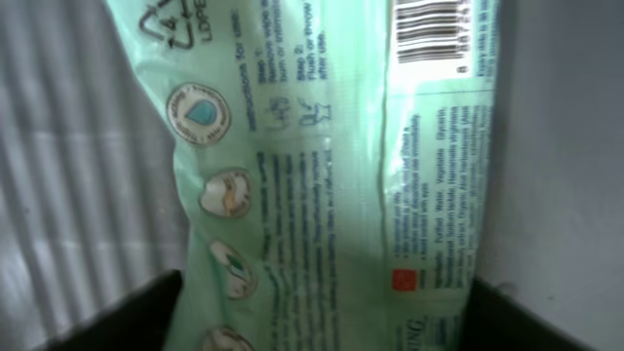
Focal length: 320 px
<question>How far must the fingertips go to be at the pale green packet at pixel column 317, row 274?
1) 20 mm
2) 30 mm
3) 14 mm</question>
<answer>2) 30 mm</answer>
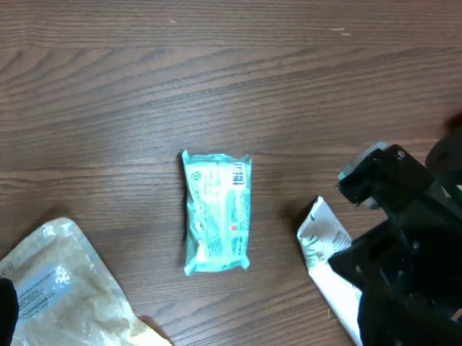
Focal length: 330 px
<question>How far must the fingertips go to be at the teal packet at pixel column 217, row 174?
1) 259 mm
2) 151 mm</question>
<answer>1) 259 mm</answer>
